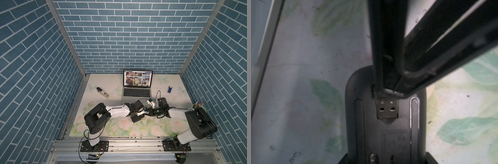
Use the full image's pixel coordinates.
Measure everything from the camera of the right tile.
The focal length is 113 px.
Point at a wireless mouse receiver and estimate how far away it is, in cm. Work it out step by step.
Location: (387, 109)
Edge pixels: (378, 109), (398, 109)
Apparent span = 398 - 378 = 20 px
Actual span: about 1.2 cm
Distance from the camera = focal length * actual span / apparent span = 113 * 1.2 / 20 = 6.8 cm
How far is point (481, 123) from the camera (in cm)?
9.3
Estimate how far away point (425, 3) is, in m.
0.085
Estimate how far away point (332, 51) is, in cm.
9.0
